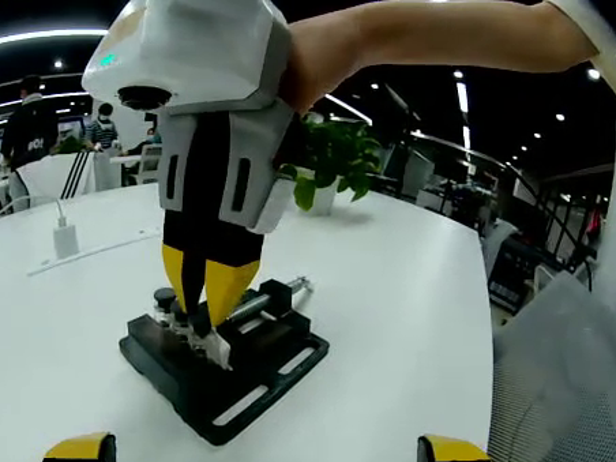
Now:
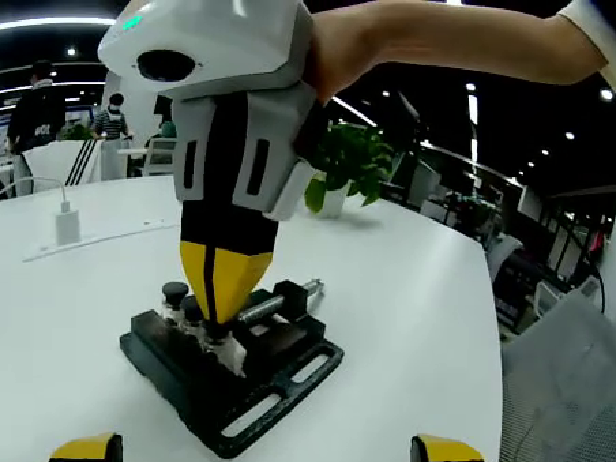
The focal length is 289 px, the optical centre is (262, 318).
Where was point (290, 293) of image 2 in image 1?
[276, 291]
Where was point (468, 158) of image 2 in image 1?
[461, 146]
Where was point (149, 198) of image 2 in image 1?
[143, 207]
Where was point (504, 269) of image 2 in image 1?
[503, 253]
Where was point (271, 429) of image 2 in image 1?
[259, 418]
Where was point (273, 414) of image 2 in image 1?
[260, 404]
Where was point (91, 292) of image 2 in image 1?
[92, 301]
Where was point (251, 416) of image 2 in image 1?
[240, 406]
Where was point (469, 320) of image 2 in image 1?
[460, 307]
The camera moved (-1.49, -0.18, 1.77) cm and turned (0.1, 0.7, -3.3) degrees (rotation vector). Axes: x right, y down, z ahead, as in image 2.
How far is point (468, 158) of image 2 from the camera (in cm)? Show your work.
Match in image 1: (461, 146)
Lens distortion: too large to triangulate
Depth by eye ~ 392.8 cm
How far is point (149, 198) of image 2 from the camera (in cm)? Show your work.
Match in image 1: (143, 207)
Lens distortion: too large to triangulate
Depth by eye ~ 66.2 cm
